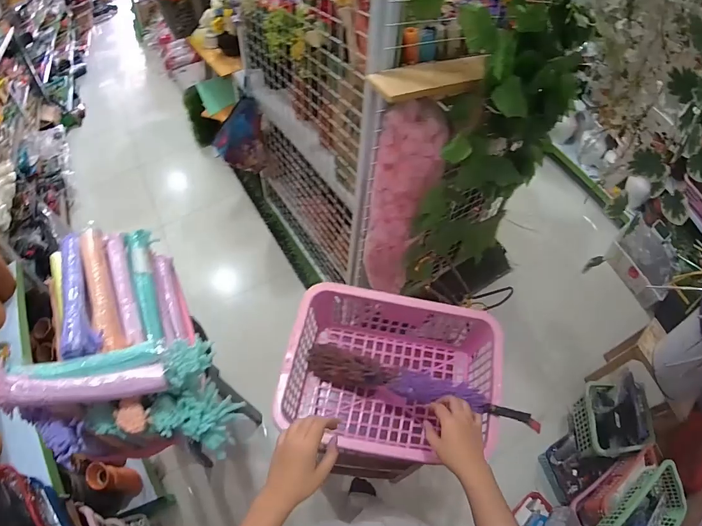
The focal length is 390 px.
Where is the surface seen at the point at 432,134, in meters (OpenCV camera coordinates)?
(0.173, -0.267, 0.774)

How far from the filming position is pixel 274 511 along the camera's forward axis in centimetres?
40.5

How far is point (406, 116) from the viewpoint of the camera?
0.748 meters

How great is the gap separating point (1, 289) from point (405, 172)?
1225mm

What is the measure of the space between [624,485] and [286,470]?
132.6cm

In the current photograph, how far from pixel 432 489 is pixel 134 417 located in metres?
1.166

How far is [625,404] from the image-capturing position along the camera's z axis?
1231 millimetres

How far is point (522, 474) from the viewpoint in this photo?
130.7cm

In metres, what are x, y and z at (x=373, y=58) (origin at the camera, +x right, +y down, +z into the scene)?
(0.048, -0.369, 0.638)

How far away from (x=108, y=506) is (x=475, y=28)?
64.91 inches

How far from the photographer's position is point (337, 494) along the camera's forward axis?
3.951 ft

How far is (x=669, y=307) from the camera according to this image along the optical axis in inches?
59.96

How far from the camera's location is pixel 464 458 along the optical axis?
488 millimetres

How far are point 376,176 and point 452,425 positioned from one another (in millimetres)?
550

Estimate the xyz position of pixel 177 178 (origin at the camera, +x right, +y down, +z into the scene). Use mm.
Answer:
(-3058, -1533, 6352)

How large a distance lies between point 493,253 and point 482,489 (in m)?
1.520

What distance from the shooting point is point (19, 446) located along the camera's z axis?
867 mm

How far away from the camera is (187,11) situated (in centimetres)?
164.4
